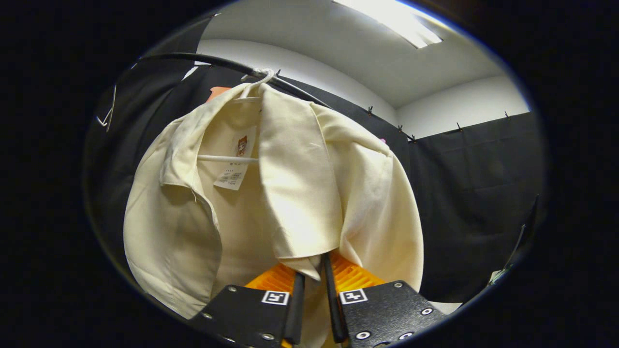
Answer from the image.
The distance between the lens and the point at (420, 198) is one thousand eighty-seven millimetres.
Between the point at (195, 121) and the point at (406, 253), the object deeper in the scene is the point at (195, 121).
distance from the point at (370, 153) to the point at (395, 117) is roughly two thousand nine hundred seven millimetres
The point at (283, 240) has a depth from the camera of ninety-four millimetres.
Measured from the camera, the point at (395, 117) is two thousand two hundred ninety-six millimetres away.
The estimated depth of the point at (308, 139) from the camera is one hundred twenty-eight millimetres.
